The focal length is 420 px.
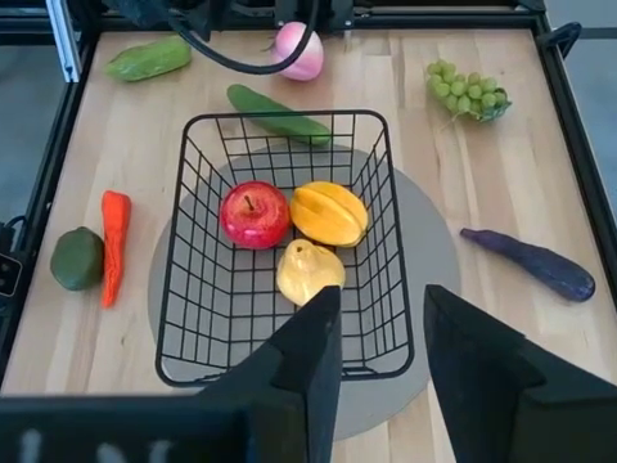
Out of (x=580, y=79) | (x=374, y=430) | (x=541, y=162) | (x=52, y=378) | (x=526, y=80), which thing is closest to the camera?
(x=374, y=430)

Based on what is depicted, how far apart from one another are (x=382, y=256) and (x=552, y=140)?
0.315 metres

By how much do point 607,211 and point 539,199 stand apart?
8.7 centimetres

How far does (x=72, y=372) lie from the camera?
0.490 meters

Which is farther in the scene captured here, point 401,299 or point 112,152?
point 112,152

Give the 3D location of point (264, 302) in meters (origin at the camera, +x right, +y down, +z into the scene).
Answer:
(-0.052, 0.086, 0.507)

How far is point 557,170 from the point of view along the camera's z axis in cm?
55.6

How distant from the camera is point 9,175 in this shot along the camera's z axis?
5.285 feet

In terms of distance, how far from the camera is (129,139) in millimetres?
615

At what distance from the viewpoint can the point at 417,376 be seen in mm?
461

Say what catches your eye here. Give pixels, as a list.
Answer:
- basket (384, 220)

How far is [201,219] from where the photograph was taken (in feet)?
1.822

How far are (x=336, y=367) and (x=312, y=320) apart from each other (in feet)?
0.052

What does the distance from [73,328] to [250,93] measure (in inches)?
14.79

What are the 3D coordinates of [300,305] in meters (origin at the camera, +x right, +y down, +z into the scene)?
(-0.008, 0.084, 0.472)

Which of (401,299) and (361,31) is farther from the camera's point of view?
(361,31)

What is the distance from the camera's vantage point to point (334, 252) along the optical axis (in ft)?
1.706

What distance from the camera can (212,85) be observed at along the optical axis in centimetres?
64.7
